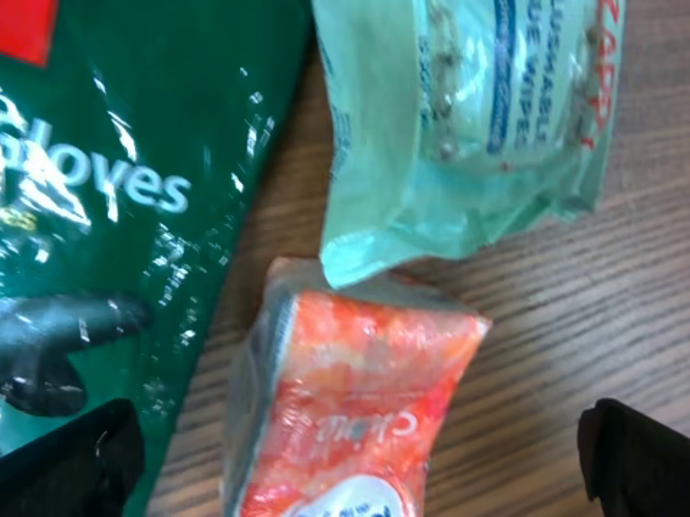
distance from camera to point (55, 391)?

about 10.1 cm

How far from the camera would you say point (522, 134) is?

about 9.6 cm

How far is point (588, 229) from where the picture was taken?

about 15.0 cm

How much distance lies between point (224, 94) and point (600, 220), point to point?

about 12.3 cm

Which of point (384, 26) or point (600, 220) is the shorter distance from the camera?

point (384, 26)

What is the true 3D distance from point (384, 26) to point (55, 391)?

about 10.0 cm

I want to know how far point (341, 236) is from the camera.

about 10.2 cm

